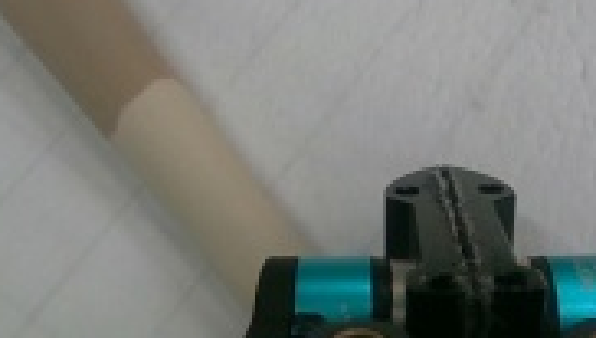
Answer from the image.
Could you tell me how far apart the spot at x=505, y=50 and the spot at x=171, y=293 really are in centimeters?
7

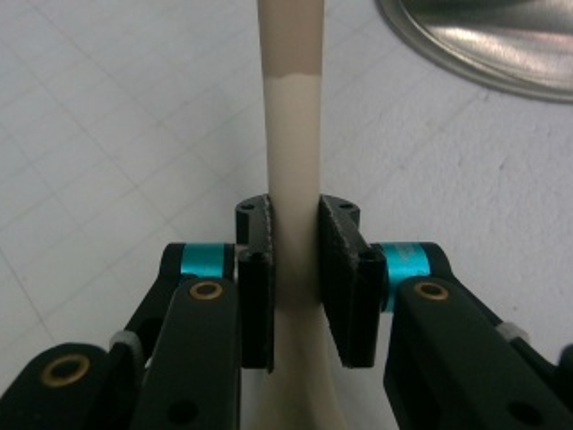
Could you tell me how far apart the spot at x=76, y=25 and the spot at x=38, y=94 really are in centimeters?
5

